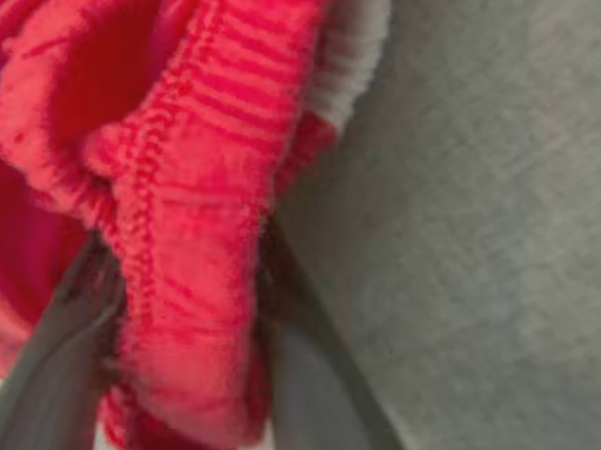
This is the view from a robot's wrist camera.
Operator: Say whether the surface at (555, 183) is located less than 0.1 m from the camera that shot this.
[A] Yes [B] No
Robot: A
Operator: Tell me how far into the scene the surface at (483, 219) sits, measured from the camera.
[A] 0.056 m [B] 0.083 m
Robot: B
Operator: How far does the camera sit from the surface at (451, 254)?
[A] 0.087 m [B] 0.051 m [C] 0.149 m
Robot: A
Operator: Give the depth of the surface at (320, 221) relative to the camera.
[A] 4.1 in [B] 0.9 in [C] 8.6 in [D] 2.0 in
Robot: A
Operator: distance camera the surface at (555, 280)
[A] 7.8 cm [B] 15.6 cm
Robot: A
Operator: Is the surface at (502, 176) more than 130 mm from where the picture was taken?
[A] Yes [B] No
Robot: B
